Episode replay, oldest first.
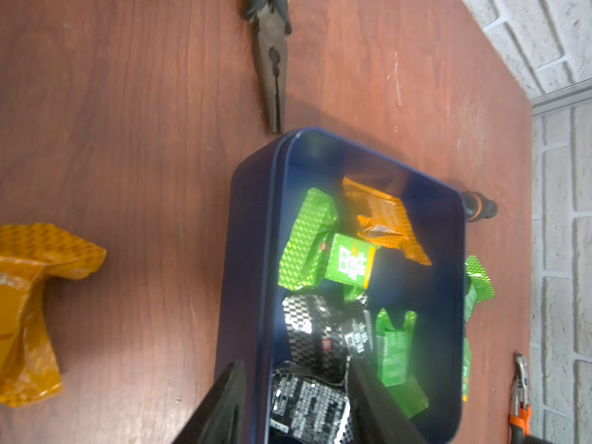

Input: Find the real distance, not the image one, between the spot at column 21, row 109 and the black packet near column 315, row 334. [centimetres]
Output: 18.4 cm
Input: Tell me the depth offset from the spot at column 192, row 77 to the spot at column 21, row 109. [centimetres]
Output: -3.9 cm
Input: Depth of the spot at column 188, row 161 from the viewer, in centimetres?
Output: 14.3 cm
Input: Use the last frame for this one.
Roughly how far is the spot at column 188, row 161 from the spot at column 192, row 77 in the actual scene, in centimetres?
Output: 4.7 cm
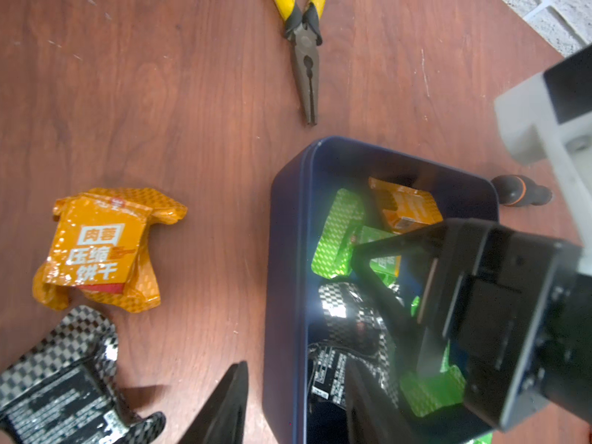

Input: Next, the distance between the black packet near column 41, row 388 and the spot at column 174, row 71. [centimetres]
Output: 18.2 cm
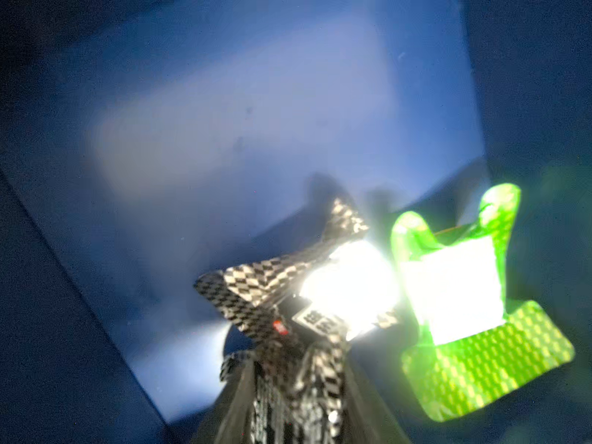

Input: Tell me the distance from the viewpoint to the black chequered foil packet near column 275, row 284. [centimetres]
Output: 9.0 cm
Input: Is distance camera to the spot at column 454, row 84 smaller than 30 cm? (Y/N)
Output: Y
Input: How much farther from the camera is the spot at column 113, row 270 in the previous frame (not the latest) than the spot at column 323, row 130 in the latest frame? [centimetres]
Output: 2.0 cm
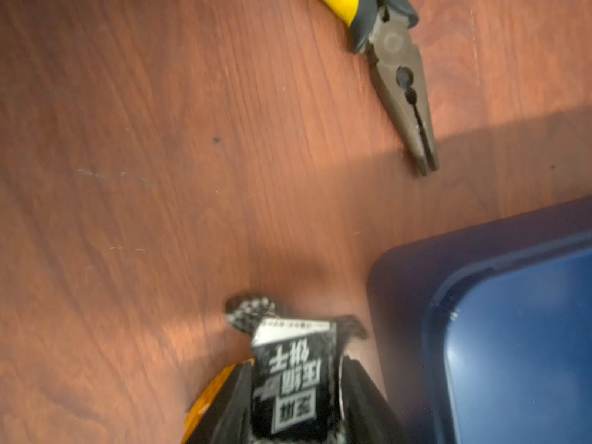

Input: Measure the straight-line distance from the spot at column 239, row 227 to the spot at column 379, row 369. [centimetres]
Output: 10.7 cm
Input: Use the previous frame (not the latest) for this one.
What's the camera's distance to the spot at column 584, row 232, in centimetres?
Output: 8.3 cm
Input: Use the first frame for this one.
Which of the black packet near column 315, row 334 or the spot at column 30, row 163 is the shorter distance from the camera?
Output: The spot at column 30, row 163
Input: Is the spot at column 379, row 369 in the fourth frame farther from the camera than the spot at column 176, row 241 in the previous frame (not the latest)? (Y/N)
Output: Y
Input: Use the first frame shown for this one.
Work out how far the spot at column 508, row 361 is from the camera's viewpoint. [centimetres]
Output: 43.4 cm
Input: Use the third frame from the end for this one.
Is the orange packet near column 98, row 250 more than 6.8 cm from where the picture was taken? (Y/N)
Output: Y
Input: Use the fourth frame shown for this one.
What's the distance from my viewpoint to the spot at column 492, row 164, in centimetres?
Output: 13.8 cm
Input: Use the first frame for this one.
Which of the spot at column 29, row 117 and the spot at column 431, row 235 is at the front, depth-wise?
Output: The spot at column 29, row 117
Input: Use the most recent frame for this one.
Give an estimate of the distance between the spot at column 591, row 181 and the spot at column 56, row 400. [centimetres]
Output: 31.7 cm
